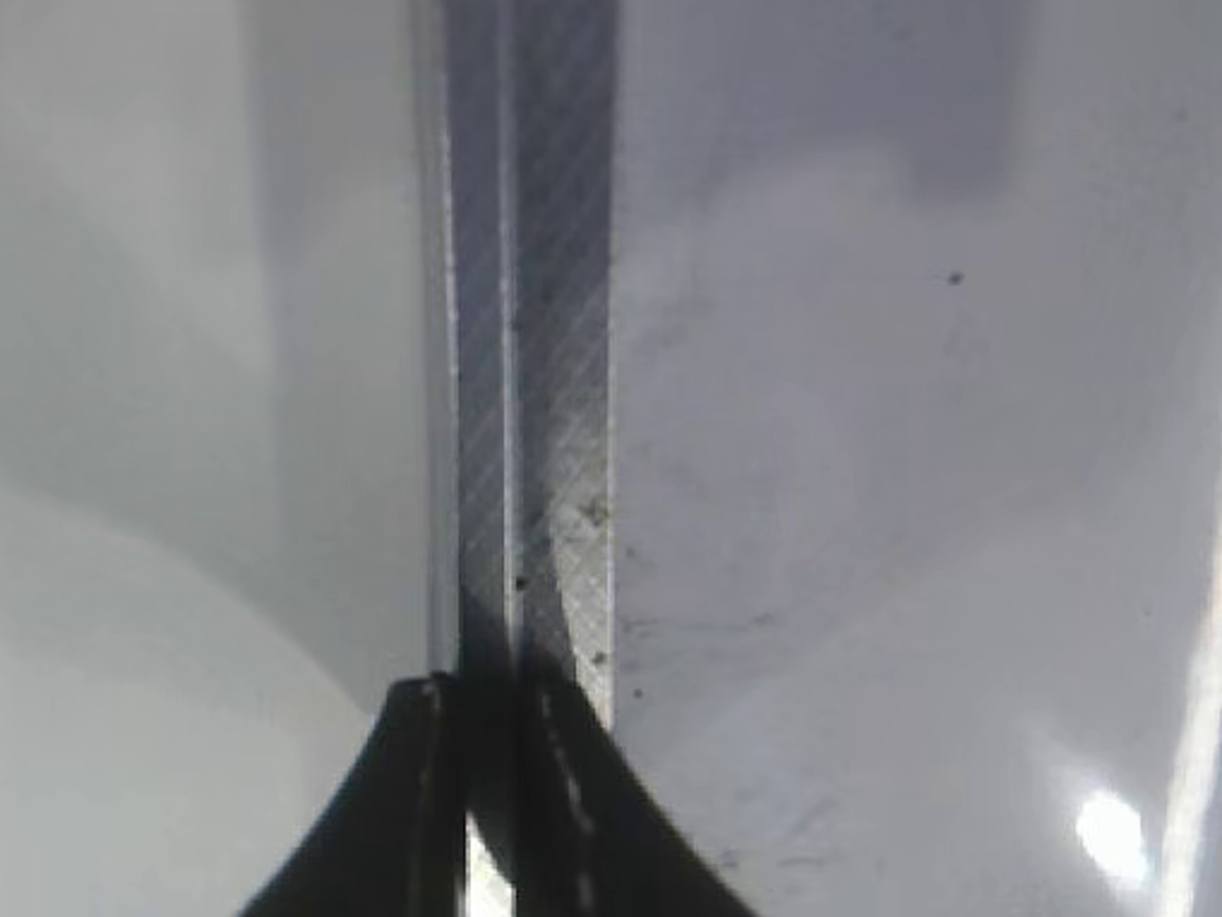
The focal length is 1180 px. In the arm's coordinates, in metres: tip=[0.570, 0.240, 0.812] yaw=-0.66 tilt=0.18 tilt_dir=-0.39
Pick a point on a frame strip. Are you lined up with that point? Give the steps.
Frame strip: pixel (490, 694)
Going straight down, the gripper lands at: (468, 727)
Error right in the picture ≈ 0.001 m
Error up in the picture ≈ 0.008 m
Picture right, in the arm's axes = (cos(yaw), sin(yaw)) = (cos(-0.66), sin(-0.66)) = (0.790, -0.613)
Picture up, in the arm's axes = (-sin(yaw), cos(yaw)) = (0.613, 0.790)
Move = error right * picture right + error up * picture up = 0.001 * (0.790, -0.613) + 0.008 * (0.613, 0.790) = (0.006, 0.006) m
Target = tip + move = (0.570, 0.240) + (0.006, 0.006) = (0.576, 0.246) m
Length of the move = sqrt(0.006^2 + 0.006^2) = 0.008 m
Lined up (within 0.02 m)? 0.008 < 0.02, so yes
